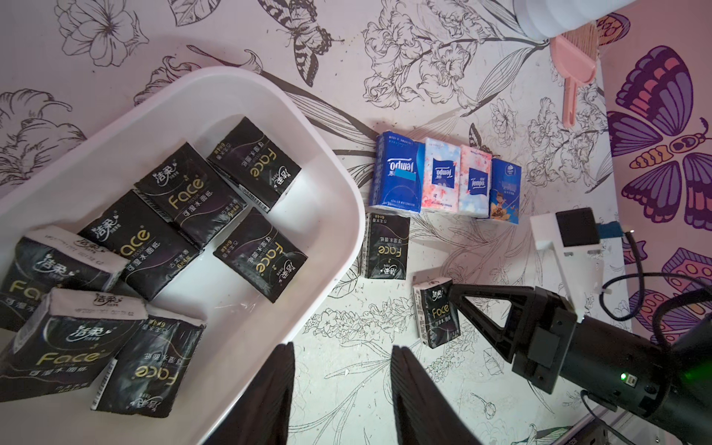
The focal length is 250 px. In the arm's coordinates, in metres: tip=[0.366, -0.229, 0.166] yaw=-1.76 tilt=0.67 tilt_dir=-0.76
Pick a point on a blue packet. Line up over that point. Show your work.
Blue packet: at (396, 189)
Where the gripper would land: (287, 296)
Offset right in the picture: about 0.107 m
Offset up in the picture: about 0.090 m
Picture right, in the arm's axes = (cos(yaw), sin(yaw)) = (cos(-1.76), sin(-1.76)) = (-0.188, -0.982)
Picture up, in the arm's axes = (-sin(yaw), cos(yaw)) = (0.982, -0.188)
Move = offset right * picture right + offset up * picture up = 0.107 * (-0.188, -0.982) + 0.090 * (0.982, -0.188) = (0.068, -0.122) m
Target = tip + move = (0.366, -0.229) + (0.068, -0.122) = (0.434, -0.351) m
Distance to move = sqrt(0.068^2 + (-0.122)^2) = 0.140 m
Lined up to begin with (within 0.02 m)? 0.140 >= 0.02, so no
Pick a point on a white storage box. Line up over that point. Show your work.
White storage box: at (196, 110)
Where the gripper would land: (287, 296)
Offset right in the picture: about -0.068 m
Offset up in the picture: about 0.131 m
Picture right, in the arm's axes = (cos(yaw), sin(yaw)) = (cos(-1.76), sin(-1.76)) = (-0.188, -0.982)
Picture up, in the arm's axes = (-sin(yaw), cos(yaw)) = (0.982, -0.188)
Move = offset right * picture right + offset up * picture up = -0.068 * (-0.188, -0.982) + 0.131 * (0.982, -0.188) = (0.141, 0.042) m
Target = tip + move = (0.366, -0.229) + (0.141, 0.042) = (0.507, -0.187) m
Distance to move = sqrt(0.141^2 + 0.042^2) = 0.147 m
Lined up to begin with (within 0.02 m)? 0.147 >= 0.02, so no
